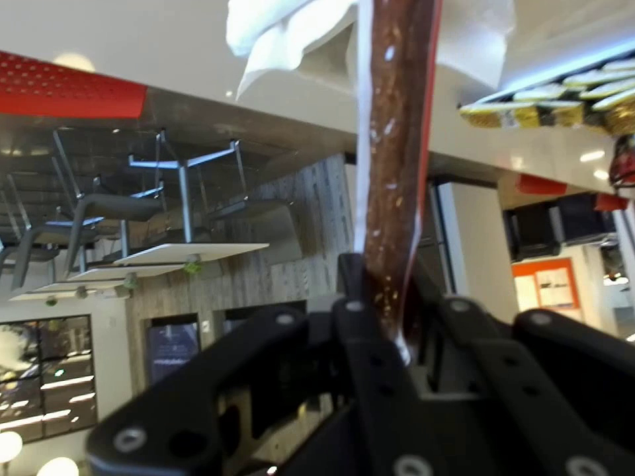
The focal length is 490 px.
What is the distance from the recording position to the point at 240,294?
14.170 feet

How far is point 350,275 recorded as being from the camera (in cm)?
15.2

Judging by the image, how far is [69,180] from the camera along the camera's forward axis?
3.348 meters

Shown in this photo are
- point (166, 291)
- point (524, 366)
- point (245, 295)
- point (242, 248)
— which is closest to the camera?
point (524, 366)

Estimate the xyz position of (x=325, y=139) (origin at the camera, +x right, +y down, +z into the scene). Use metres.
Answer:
(0.049, -0.686, 3.376)

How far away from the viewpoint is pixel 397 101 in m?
0.130

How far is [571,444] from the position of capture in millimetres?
75

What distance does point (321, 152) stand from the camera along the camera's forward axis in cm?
360.3

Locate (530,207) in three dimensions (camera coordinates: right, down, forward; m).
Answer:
(1.978, -0.280, 4.647)

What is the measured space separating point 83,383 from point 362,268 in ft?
20.253

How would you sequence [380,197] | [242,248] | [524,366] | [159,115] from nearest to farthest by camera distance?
[524,366] < [380,197] < [159,115] < [242,248]

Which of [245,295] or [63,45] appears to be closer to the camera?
[63,45]

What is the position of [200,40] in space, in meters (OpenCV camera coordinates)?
(-0.118, -0.199, 0.482)

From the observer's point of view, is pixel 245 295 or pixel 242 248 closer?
pixel 242 248

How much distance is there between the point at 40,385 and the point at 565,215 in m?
5.638

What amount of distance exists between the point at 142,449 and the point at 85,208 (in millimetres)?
2925

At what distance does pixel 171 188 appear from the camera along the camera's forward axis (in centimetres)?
353.5

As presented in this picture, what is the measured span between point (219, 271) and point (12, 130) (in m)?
2.200

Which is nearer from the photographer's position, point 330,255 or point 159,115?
point 159,115

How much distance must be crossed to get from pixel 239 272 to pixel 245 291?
0.584 ft

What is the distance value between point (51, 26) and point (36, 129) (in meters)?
2.674

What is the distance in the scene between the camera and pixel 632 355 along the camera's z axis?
110 millimetres

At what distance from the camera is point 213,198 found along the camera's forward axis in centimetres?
383.6
